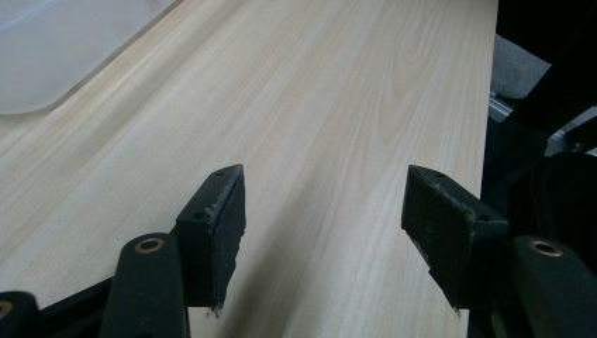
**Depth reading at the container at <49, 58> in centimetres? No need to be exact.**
approx. 12 centimeters

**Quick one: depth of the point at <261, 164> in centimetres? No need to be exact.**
approx. 16 centimeters

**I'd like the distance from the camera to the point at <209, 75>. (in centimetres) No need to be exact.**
approx. 18 centimeters

